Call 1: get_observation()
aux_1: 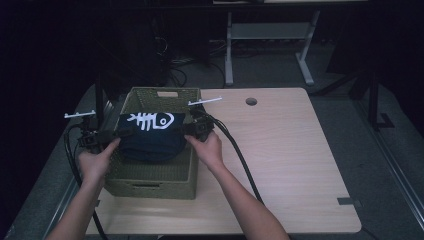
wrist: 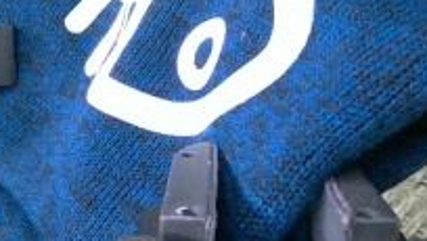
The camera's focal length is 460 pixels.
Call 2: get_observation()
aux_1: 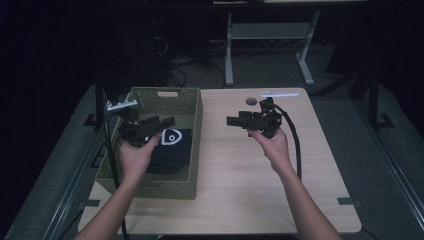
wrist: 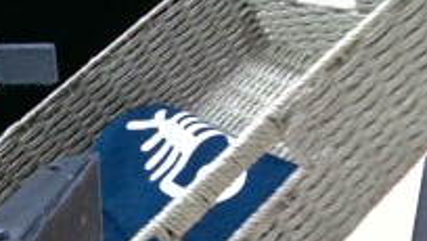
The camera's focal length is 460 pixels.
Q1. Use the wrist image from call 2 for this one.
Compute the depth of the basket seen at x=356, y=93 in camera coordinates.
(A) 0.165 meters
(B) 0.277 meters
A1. B

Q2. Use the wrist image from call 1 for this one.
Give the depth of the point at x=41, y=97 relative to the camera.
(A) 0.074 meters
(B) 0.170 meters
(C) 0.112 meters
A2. B

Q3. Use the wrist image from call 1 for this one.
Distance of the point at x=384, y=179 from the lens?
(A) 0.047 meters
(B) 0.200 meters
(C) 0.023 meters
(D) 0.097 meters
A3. D

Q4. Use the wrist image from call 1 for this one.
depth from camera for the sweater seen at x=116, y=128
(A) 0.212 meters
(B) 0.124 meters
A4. B

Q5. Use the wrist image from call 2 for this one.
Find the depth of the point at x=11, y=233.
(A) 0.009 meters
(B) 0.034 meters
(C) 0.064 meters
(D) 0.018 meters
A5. C

